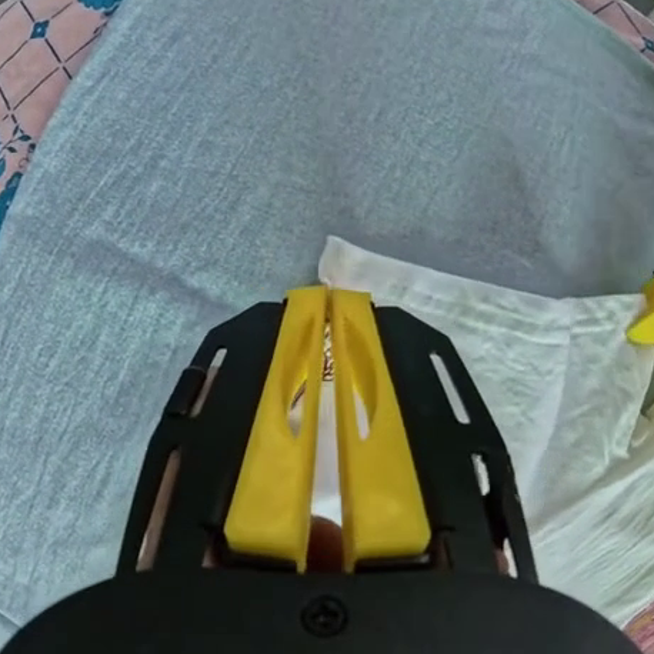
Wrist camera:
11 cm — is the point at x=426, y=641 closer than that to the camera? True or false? true
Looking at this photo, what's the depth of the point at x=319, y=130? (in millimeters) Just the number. 244
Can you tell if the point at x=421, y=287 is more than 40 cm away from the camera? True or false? false
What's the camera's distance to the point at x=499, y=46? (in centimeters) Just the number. 24.1
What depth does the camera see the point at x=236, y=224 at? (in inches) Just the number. 9.8
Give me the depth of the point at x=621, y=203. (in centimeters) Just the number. 25.4
